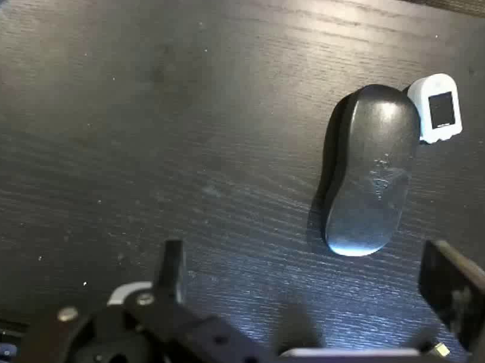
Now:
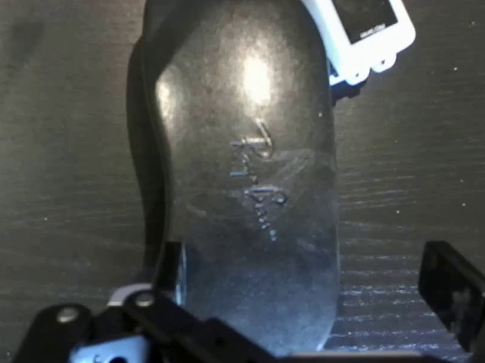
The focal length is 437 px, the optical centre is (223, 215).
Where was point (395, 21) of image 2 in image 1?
[454, 123]
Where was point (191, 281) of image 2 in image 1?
[343, 207]
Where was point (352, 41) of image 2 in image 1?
[433, 127]
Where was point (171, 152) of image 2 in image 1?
[350, 157]
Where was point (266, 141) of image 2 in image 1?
[387, 162]
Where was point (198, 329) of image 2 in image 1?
on the gripper
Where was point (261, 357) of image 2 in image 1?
on the gripper
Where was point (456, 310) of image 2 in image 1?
on the gripper
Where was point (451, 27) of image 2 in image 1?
[484, 122]
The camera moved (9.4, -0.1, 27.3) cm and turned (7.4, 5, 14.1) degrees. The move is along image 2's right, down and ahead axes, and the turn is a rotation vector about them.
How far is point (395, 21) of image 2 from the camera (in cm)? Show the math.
Same point in image 1: (454, 123)
Lens distortion: small
Corrected for the turn = (454, 123) rotated by (-7.4, -5, -14.1) degrees = (382, 137)
Parallax in y = 137 - 21 = 116 px
Pixels from centre = 137 - 215 = -78 px
Depth = (focal length · move down - pixels from centre · move ahead) / parallax = (437 · (-0.1) - (-78) · 27.3) / 116 = (-43.7 - (-2129.4)) / 116 = 2085.7 / 116 = 18.0 cm
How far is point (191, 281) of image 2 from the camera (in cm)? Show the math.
Same point in image 1: (343, 207)
Lens distortion: small
Corrected for the turn = (343, 207) rotated by (-7.4, -5, -14.1) degrees = (305, 239)
Parallax in x = 305 - 191 = 114 px
Pixels from centre = 305 - 223 = 82 px
Depth = (focal length · move right - pixels from centre · move ahead) / parallax = (437 · 9.4 - 82 · 27.3) / 114 = (4107.8 - 2238.6) / 114 = 1869.2 / 114 = 16.4 cm
